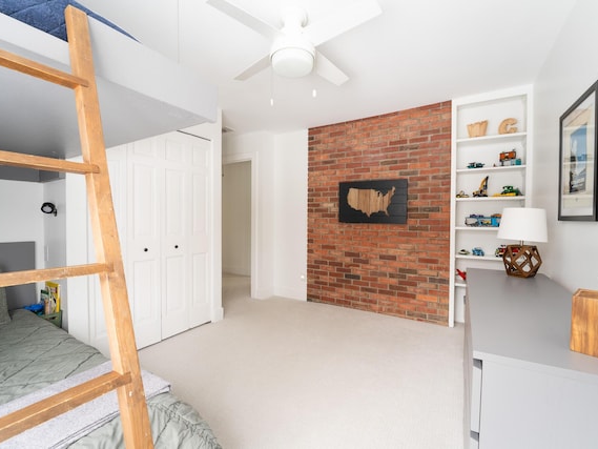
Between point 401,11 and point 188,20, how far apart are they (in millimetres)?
1342

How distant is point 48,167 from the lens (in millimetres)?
660

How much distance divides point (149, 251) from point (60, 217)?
749 mm

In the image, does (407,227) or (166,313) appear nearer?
(166,313)

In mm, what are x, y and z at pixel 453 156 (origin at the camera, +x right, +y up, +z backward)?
(1697, 752, -3170)

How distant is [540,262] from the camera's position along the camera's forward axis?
206 cm

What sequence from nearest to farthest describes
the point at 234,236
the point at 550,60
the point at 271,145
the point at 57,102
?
the point at 57,102, the point at 550,60, the point at 271,145, the point at 234,236

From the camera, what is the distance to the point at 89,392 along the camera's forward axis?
2.11 feet

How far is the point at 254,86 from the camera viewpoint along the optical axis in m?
2.77

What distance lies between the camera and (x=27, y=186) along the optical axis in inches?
93.3

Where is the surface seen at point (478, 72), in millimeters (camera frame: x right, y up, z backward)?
(1594, 1354, -2563)

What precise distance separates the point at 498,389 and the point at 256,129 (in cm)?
406

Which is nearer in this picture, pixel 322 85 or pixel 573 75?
pixel 573 75

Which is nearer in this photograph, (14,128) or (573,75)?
(14,128)

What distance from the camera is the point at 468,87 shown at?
287 cm

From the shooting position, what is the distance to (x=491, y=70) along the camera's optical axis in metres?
2.55

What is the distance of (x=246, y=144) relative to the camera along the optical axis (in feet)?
14.6

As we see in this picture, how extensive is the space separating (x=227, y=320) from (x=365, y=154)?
8.95 feet

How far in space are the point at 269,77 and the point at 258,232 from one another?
2.37 meters

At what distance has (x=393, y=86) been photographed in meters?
2.83

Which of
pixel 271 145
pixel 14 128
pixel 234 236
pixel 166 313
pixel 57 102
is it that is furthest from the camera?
pixel 234 236

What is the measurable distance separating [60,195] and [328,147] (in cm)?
307

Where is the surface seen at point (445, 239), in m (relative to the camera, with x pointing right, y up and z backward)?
(1.67, -0.17, -3.29)
